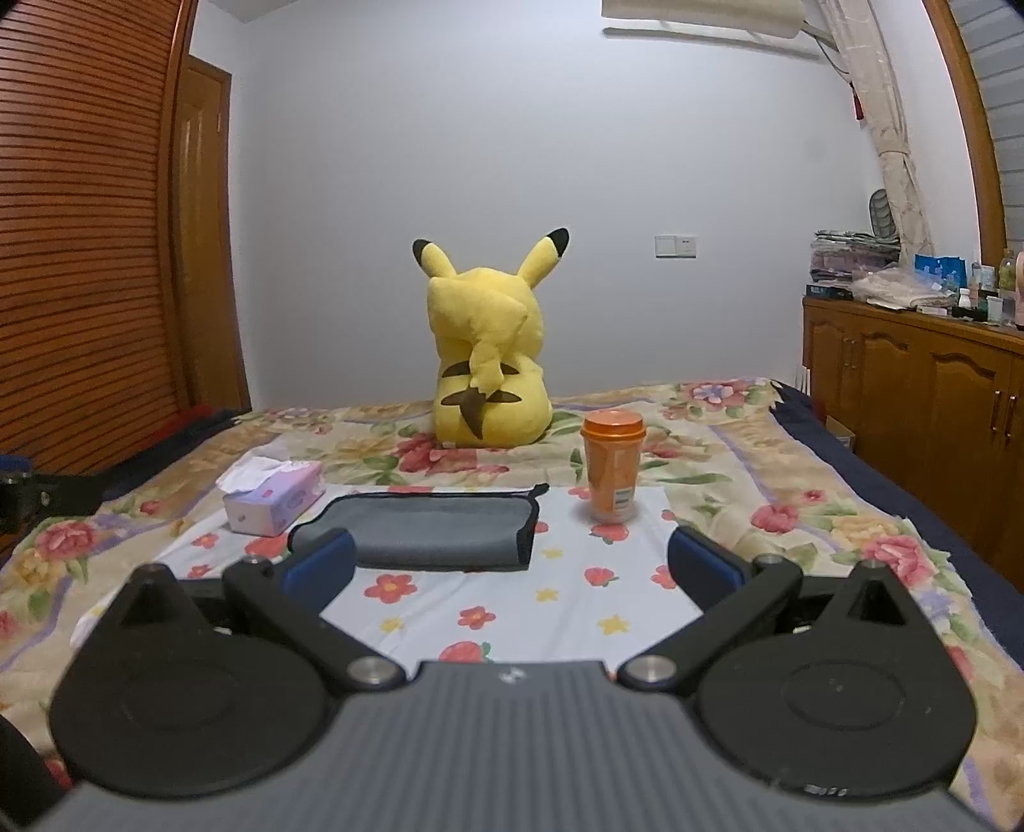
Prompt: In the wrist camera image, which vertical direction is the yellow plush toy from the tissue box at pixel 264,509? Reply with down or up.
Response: up

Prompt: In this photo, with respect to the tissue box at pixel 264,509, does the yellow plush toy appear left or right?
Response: right

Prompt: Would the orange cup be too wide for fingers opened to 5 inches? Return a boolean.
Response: false

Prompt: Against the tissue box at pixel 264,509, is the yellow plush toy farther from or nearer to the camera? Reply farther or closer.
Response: farther

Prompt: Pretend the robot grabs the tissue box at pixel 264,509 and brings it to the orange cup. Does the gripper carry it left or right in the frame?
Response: right

